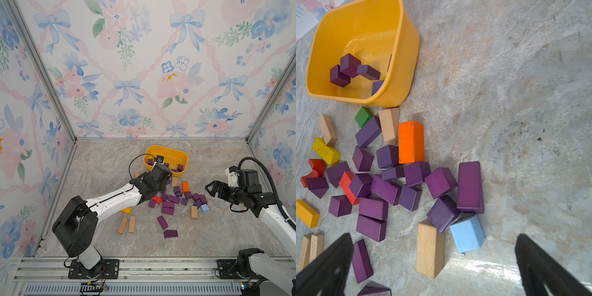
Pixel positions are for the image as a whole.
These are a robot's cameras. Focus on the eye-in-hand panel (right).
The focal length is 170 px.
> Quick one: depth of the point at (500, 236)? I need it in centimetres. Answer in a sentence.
The picture puts the point at (500, 236) at a depth of 22.7 cm.
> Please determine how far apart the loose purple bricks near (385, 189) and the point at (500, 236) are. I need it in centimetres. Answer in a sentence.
The Euclidean distance from the loose purple bricks near (385, 189) to the point at (500, 236) measures 19.8 cm.
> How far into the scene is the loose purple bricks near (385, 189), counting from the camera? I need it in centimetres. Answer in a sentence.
Seen from the camera, the loose purple bricks near (385, 189) lie at a depth of 29.7 cm.
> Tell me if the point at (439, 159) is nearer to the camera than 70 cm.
yes
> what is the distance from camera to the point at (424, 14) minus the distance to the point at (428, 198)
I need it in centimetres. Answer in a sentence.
Relative to the camera, the point at (424, 14) is deeper than the point at (428, 198) by 4.4 cm.
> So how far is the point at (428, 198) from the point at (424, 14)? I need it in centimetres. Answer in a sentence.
The Euclidean distance from the point at (428, 198) to the point at (424, 14) measures 32.6 cm.
